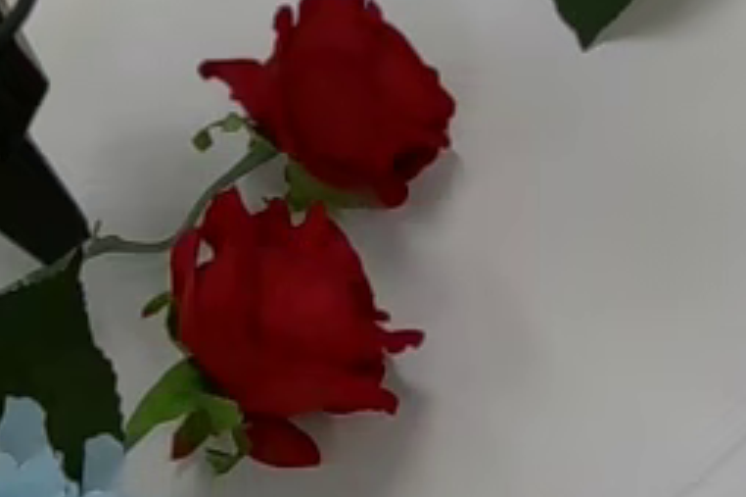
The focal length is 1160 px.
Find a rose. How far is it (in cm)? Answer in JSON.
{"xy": [280, 319], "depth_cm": 34.0}
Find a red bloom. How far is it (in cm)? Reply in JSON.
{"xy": [339, 89], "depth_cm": 40.1}
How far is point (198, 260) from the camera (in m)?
0.377
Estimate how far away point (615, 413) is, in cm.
34.7
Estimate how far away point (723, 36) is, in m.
0.429
